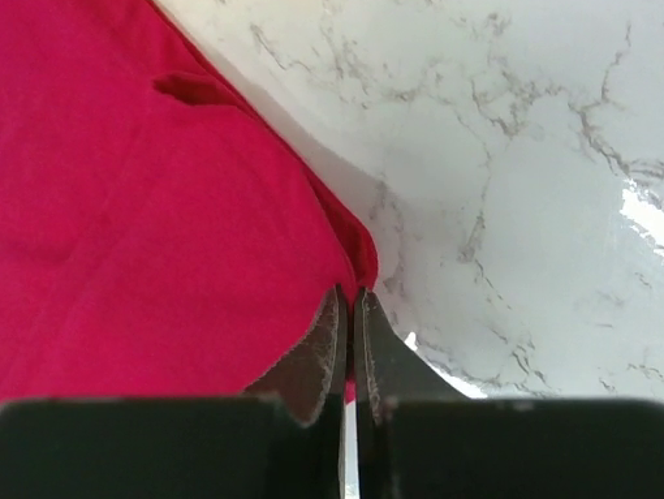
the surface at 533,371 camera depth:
15.6 centimeters.
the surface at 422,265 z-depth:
16.6 centimeters.
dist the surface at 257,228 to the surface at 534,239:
9.4 centimeters.
